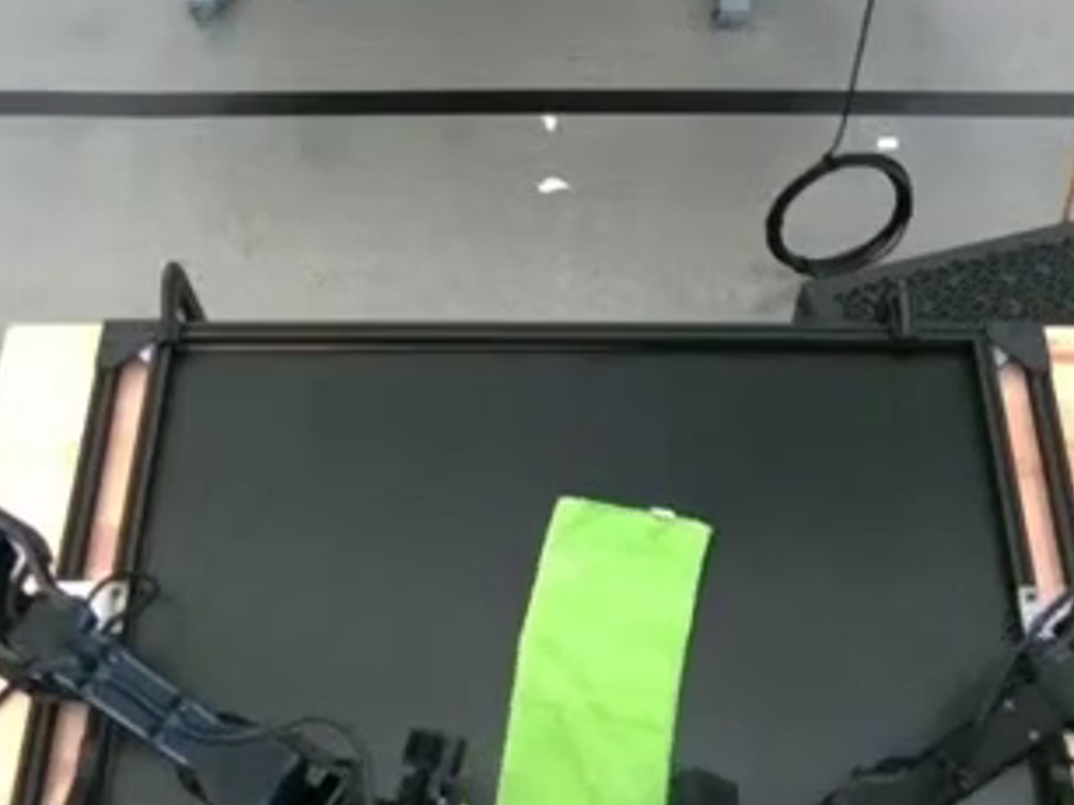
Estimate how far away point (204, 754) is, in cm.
73.8
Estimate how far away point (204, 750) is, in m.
0.738
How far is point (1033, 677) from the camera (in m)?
0.670
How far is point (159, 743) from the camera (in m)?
0.716
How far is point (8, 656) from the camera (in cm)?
65.6
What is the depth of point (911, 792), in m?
0.740
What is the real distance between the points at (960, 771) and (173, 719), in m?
0.508
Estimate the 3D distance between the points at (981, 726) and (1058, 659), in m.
0.068
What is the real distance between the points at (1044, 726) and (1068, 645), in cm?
5.1
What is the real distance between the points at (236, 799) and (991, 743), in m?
0.493
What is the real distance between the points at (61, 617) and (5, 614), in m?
0.142
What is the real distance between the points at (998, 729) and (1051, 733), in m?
0.032
